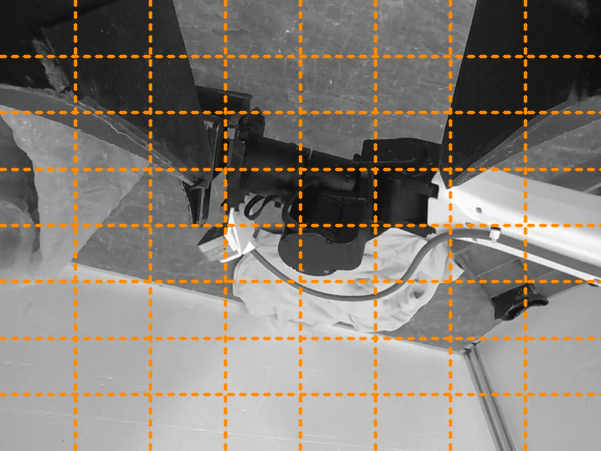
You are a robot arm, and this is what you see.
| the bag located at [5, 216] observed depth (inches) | 12.4 |
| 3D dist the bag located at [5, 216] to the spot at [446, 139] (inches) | 12.8 |
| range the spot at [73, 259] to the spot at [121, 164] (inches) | 20.3 |
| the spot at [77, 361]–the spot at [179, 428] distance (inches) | 7.4 |
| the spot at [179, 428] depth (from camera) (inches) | 25.3 |
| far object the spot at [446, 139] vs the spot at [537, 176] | spot at [537, 176] |
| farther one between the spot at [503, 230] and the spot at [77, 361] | spot at [77, 361] |
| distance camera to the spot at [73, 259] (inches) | 27.9 |
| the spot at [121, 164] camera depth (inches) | 10.9 |
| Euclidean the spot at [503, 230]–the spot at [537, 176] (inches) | 15.0 |
